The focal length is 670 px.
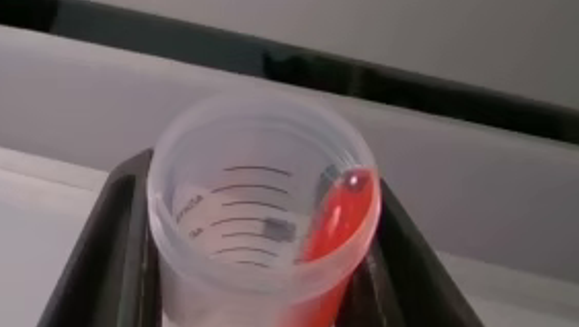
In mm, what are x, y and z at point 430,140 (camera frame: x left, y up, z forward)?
(-201, 32, 1029)

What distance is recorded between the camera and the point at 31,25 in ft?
4.870

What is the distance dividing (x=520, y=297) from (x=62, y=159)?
2.323ft

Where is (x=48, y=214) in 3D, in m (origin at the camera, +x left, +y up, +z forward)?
(0.312, -0.066, 0.820)

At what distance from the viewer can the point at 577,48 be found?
1.517 metres

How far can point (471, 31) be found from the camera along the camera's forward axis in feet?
4.943

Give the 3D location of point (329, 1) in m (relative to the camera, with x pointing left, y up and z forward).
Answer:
(-0.078, 0.347, 1.485)

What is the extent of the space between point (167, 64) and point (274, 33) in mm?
471

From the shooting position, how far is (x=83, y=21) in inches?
57.76

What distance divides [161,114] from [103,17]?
53.8 centimetres

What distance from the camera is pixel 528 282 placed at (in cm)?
83.4

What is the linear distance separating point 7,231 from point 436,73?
3.186ft

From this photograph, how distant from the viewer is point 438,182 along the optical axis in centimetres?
104.5

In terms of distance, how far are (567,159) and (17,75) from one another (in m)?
0.838

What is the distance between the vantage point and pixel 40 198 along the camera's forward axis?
81.1 cm

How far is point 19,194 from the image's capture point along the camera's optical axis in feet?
2.652

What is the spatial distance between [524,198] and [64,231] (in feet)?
2.201

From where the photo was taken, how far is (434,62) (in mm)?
1482
